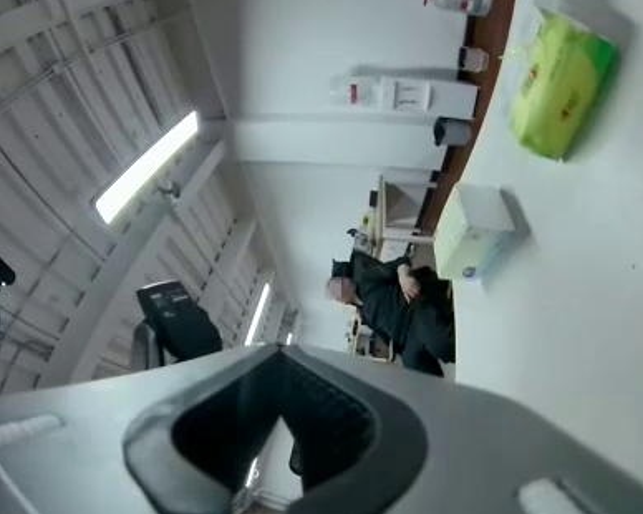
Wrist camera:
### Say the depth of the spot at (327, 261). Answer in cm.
457.4 cm

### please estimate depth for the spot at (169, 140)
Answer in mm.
1536 mm

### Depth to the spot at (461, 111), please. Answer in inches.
71.3 in

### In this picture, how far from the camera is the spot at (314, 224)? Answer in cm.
387.5 cm

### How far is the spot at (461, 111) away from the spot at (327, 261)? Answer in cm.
324.5 cm

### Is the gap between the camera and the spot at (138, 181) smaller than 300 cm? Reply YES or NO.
YES

